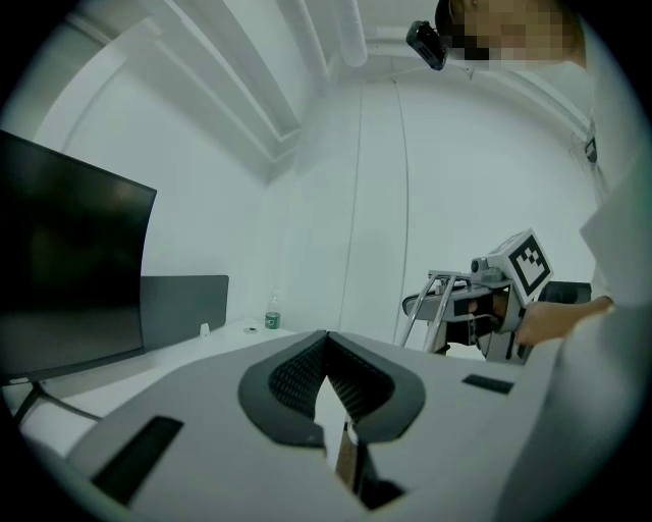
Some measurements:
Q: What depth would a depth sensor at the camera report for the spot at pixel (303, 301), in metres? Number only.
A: 0.858
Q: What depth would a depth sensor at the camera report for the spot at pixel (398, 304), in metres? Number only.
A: 0.743
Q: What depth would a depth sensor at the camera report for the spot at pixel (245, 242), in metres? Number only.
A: 0.767
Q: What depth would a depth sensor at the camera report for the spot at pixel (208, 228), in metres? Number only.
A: 0.535
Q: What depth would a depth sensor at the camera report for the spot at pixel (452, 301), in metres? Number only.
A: 0.143
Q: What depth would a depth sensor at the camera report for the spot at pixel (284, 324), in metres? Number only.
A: 0.870
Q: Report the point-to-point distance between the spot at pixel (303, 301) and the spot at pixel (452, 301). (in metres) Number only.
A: 0.792
